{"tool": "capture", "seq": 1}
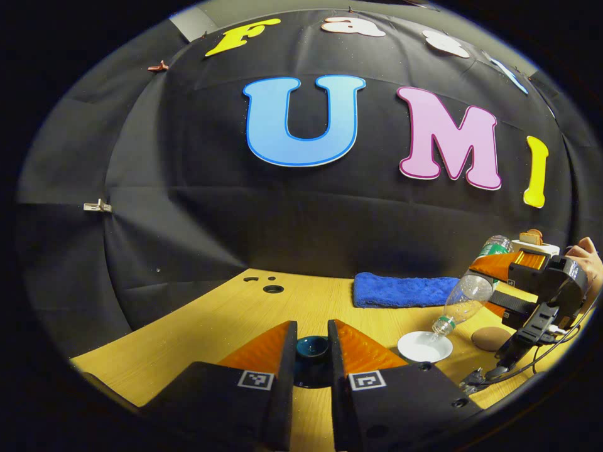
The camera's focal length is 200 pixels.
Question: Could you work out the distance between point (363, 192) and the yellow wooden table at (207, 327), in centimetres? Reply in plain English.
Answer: Estimated: 47.0 cm.

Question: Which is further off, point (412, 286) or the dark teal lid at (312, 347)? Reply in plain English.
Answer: The farther one is point (412, 286).

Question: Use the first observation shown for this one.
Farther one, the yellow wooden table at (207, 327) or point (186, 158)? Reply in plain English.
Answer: Point (186, 158) is more distant.

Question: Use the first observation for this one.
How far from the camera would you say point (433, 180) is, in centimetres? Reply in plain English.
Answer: Depth: 41.4 cm.

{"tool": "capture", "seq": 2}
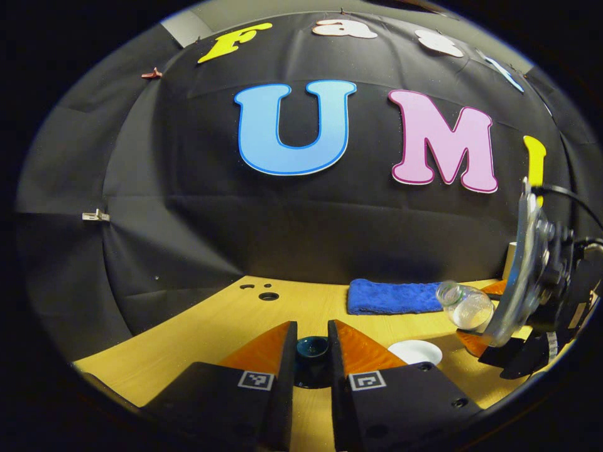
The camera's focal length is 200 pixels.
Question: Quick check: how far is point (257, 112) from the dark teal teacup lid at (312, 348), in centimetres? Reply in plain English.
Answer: Somewhere around 55.0 cm.

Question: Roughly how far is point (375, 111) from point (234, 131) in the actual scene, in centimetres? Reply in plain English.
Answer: ~37.1 cm

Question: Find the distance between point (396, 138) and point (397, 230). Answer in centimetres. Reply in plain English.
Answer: ~26.6 cm

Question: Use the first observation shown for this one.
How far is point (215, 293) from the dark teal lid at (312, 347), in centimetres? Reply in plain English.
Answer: 39.4 cm

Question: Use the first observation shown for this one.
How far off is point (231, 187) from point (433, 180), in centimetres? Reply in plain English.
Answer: roughly 53.9 cm

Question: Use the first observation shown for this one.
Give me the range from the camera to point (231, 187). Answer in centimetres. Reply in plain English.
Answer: Around 51.8 cm.

